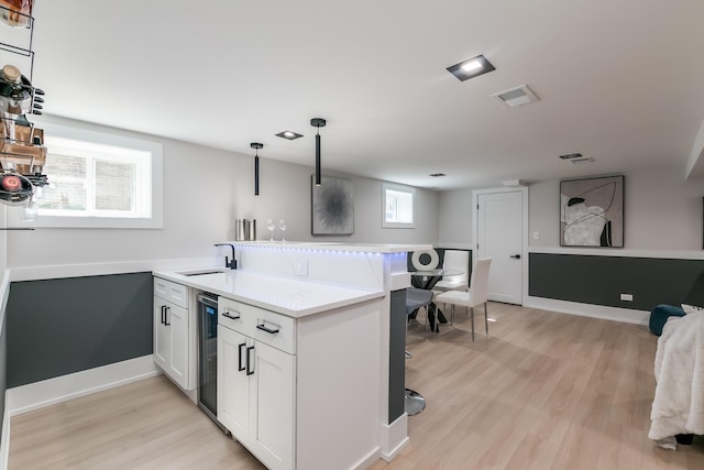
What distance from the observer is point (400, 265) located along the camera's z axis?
6.73ft

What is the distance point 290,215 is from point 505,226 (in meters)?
4.12

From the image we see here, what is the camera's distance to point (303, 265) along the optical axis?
244cm

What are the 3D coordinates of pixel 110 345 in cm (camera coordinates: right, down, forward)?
(-211, 96, 281)

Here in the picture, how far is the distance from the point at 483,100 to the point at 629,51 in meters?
0.79

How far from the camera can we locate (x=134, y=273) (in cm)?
295

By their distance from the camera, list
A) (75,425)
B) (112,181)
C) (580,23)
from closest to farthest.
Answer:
(580,23) → (75,425) → (112,181)

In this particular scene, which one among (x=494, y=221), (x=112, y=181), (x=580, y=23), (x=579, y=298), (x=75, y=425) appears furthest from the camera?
(x=494, y=221)

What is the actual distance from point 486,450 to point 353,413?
92 centimetres

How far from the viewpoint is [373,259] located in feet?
6.42

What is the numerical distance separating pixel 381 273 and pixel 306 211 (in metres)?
2.67

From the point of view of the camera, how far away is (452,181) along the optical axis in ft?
18.6

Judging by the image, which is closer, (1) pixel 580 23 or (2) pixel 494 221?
(1) pixel 580 23

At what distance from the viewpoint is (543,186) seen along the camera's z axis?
5613mm

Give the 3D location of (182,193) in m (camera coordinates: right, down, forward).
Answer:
(-1.72, -0.42, 3.26)

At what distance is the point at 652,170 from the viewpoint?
4.63 metres

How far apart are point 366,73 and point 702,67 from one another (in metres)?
1.85

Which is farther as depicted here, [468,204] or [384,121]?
[468,204]

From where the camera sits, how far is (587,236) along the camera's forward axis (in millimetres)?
5129

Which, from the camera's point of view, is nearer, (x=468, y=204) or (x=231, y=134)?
(x=231, y=134)

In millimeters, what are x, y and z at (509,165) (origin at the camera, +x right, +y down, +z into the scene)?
(2137, -938, 4344)

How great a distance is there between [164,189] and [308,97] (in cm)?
184

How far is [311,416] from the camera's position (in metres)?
1.53
